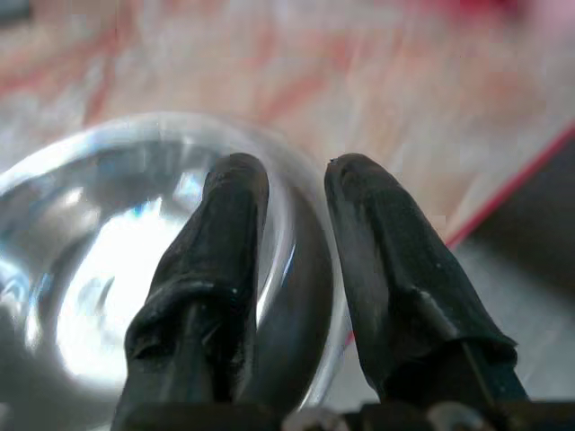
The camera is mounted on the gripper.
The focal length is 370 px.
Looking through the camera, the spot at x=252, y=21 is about 39 cm away.
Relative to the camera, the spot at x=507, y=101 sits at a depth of 24 cm.
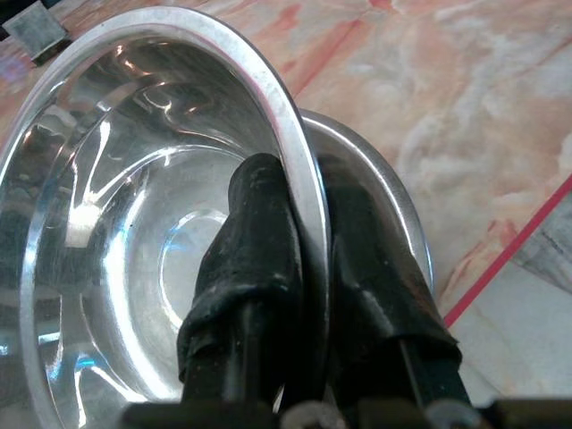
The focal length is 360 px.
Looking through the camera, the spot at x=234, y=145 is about 13 cm away.
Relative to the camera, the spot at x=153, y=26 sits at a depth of 9 cm.
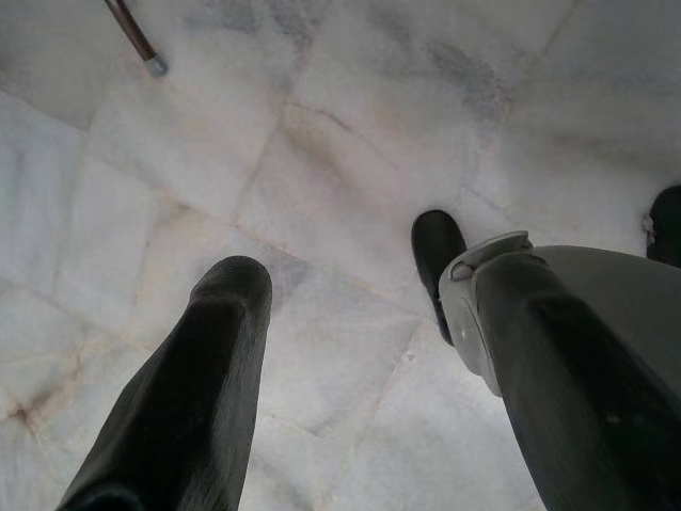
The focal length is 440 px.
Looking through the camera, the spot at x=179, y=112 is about 63 cm away.
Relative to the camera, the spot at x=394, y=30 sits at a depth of 57 cm.
